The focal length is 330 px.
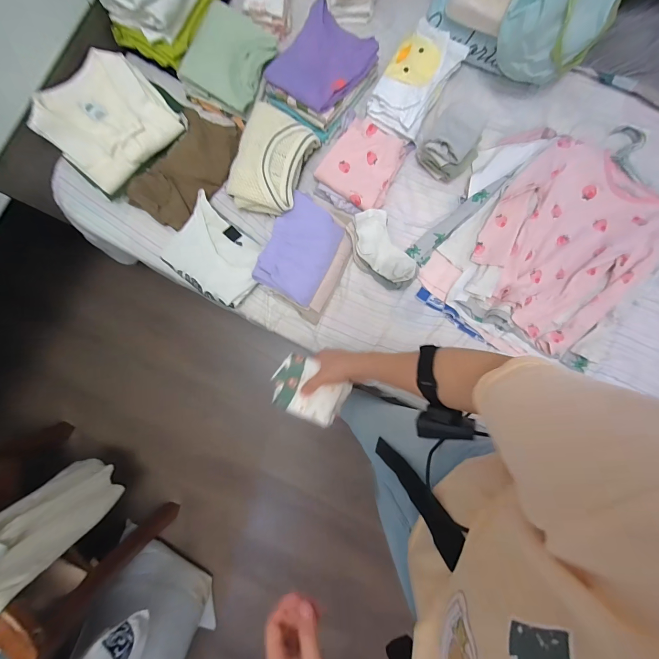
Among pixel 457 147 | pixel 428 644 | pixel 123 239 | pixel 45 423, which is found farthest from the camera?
pixel 45 423

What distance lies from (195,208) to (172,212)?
0.056 meters

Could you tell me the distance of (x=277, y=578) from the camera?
50.26 inches

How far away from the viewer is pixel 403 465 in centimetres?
54.3

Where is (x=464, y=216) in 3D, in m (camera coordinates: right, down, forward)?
(0.305, -0.255, 0.741)

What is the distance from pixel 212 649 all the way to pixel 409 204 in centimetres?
195.9

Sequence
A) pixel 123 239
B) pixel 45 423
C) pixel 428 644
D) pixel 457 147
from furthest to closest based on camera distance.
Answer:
1. pixel 45 423
2. pixel 123 239
3. pixel 457 147
4. pixel 428 644

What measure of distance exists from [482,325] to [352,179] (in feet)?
1.443

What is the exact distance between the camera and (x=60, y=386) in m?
1.192

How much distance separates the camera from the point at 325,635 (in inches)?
46.64

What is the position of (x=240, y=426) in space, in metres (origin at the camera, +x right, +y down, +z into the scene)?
(-0.380, 0.414, 1.398)

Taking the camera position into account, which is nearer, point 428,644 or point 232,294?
point 428,644

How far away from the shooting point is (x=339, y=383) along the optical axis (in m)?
0.543

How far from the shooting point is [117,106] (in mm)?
687

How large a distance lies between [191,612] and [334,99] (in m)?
1.535

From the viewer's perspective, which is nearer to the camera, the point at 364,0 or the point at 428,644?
the point at 428,644

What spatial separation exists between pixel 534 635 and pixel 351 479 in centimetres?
122.3

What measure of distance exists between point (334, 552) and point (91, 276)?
1360 mm

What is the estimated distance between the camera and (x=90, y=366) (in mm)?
1281

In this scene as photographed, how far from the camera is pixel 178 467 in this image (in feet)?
4.305

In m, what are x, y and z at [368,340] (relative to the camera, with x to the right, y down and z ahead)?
(0.093, 0.026, 0.772)

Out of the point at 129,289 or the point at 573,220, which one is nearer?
the point at 573,220

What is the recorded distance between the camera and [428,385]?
396mm
